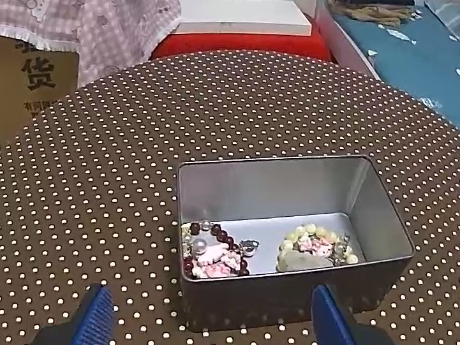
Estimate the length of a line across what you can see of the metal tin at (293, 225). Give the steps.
Physical size ≈ 11.4 cm
Edges: (290, 158), (299, 321)
Size in the image = sqrt((299 - 290)^2 + (321 - 158)^2) = 163 px
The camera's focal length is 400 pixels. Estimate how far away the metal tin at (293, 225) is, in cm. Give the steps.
Distance = focal length * physical size / size in the image = 400 * 11.4 / 163 = 28.0 cm
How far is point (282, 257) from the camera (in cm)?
29.0
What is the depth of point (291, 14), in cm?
147.9
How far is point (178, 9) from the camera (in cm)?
137.1
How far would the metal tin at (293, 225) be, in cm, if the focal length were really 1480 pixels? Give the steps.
Distance = focal length * physical size / size in the image = 1480 * 11.4 / 163 = 103.5 cm
